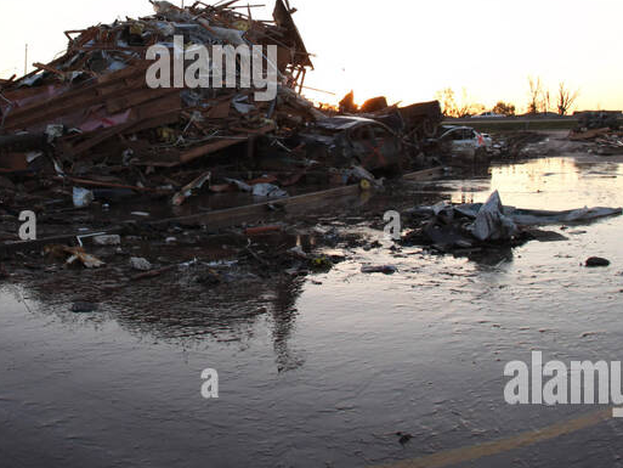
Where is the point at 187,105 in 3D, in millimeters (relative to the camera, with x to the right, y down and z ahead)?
(-2637, -2733, 17751)

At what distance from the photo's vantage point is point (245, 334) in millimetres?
6752

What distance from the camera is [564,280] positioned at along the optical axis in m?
8.88

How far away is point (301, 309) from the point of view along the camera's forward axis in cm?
769

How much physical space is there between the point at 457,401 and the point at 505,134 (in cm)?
3945

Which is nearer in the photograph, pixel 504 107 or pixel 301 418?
pixel 301 418

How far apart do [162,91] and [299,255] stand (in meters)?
8.15

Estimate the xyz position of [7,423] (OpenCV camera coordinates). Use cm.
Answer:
(-167, 104, 469)

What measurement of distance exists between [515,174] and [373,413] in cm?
1954

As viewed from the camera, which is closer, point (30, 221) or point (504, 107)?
point (30, 221)

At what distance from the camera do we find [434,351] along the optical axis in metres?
6.30

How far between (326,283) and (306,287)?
265 mm

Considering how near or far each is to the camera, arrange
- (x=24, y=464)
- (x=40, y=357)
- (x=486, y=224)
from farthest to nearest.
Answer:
1. (x=486, y=224)
2. (x=40, y=357)
3. (x=24, y=464)

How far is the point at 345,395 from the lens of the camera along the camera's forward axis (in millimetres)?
5309

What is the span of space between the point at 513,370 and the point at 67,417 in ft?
9.37

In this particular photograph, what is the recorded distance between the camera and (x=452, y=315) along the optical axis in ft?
24.4

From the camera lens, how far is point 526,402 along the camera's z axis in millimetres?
5270

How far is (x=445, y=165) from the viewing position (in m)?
26.5

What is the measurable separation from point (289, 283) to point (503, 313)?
7.43ft

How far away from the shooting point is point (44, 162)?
1508cm

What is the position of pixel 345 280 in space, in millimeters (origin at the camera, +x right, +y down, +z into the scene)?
(326, 452, 9006)

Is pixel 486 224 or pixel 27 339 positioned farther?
pixel 486 224

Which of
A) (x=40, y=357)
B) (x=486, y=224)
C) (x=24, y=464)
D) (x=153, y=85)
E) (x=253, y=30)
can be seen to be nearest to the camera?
(x=24, y=464)
